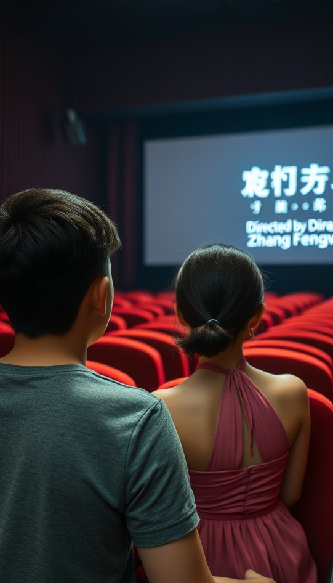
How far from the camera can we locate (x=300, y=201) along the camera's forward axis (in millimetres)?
10373

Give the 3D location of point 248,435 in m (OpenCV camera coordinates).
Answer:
(0.17, 0.30, 1.33)

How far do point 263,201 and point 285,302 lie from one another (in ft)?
13.2

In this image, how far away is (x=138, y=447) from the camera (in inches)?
32.9

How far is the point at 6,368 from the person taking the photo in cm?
91

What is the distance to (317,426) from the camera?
4.61 ft

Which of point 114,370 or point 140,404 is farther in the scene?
point 114,370

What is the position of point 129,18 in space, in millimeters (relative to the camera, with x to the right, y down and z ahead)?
(-567, -4171, 9851)

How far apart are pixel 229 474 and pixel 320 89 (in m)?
9.57

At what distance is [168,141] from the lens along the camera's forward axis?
11.3m

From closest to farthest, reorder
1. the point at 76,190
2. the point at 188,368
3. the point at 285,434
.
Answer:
the point at 285,434 < the point at 188,368 < the point at 76,190

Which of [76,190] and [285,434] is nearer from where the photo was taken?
[285,434]

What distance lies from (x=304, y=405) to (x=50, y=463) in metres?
0.69

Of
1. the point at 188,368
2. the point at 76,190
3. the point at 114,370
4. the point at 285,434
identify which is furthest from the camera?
the point at 76,190

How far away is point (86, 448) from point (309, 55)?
10.1 metres

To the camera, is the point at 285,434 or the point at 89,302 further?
the point at 285,434

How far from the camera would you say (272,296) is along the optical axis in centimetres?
929

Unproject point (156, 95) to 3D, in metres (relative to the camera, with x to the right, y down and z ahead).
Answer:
(-0.17, -3.26, 10.68)

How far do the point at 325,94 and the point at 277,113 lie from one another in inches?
40.8

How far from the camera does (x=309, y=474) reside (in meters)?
1.42

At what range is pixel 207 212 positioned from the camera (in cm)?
1096

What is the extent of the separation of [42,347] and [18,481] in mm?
194

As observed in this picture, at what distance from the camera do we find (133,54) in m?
10.8
